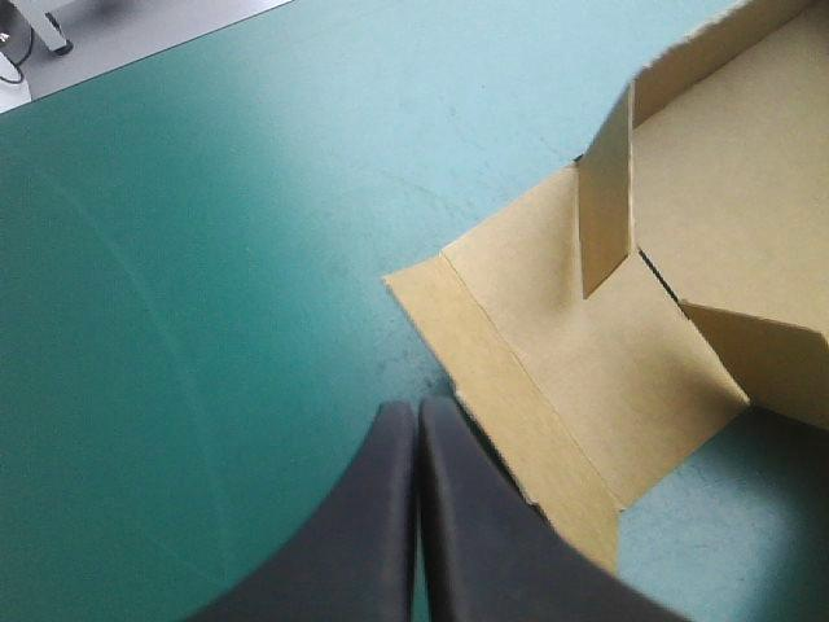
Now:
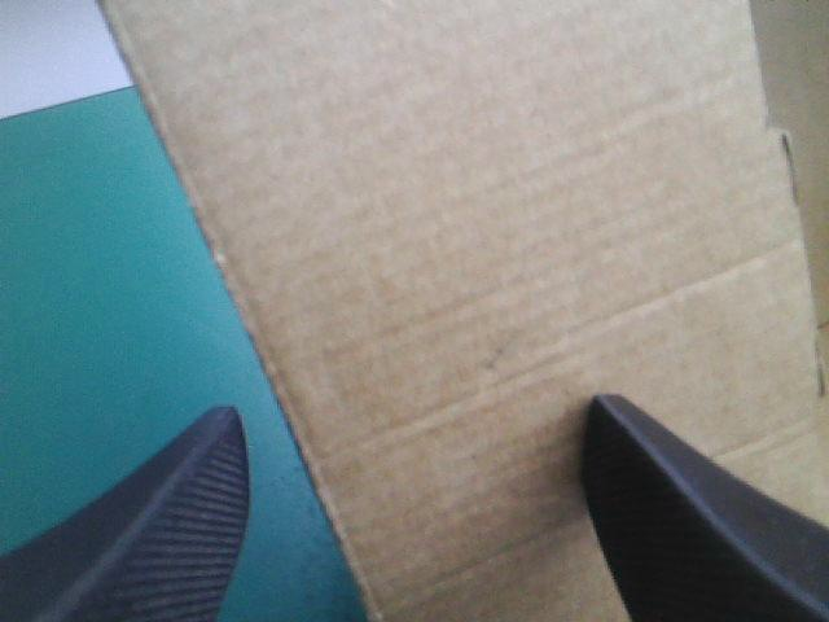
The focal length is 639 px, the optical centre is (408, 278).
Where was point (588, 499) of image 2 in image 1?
on the gripper
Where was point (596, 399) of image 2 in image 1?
on the gripper
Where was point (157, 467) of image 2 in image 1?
on the gripper
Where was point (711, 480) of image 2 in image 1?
on the gripper
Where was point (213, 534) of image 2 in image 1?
on the gripper
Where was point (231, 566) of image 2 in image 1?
on the gripper
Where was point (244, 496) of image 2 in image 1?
on the gripper
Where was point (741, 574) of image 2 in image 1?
on the gripper
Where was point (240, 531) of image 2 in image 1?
on the gripper
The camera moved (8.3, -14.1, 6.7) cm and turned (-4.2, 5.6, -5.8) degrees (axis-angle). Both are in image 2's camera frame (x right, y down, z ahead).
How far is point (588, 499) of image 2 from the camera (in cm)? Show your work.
Same point in image 1: it moves with the camera, so can't triangulate
Depth by eye ≈ 11.7 cm
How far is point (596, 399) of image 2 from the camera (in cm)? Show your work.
Same point in image 1: it moves with the camera, so can't triangulate
Depth by eye ≈ 11.3 cm
